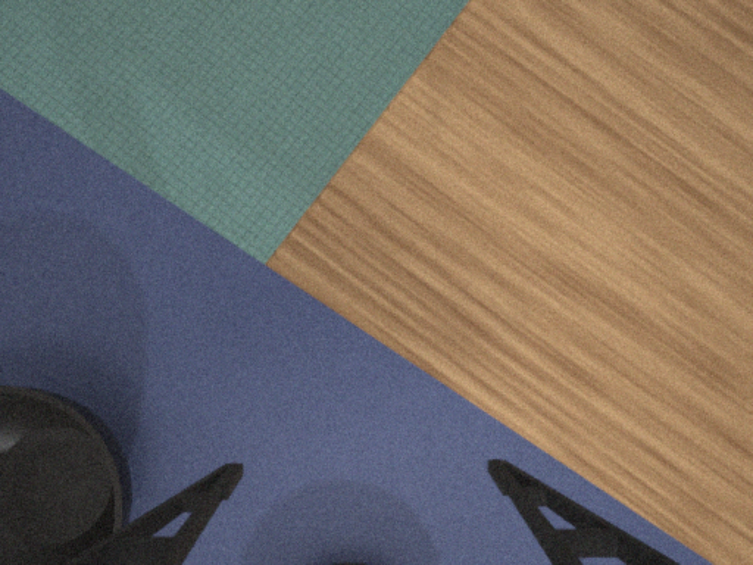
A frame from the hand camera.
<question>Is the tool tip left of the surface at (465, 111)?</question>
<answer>Yep</answer>
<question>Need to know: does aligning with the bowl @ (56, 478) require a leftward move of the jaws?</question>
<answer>Yep</answer>
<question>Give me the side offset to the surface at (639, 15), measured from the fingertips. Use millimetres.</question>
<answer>166 millimetres right</answer>
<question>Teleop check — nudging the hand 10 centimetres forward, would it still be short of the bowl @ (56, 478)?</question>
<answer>Nope</answer>
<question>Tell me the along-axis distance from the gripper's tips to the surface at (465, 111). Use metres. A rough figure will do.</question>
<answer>0.10 metres</answer>
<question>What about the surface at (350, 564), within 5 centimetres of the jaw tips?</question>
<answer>Nope</answer>
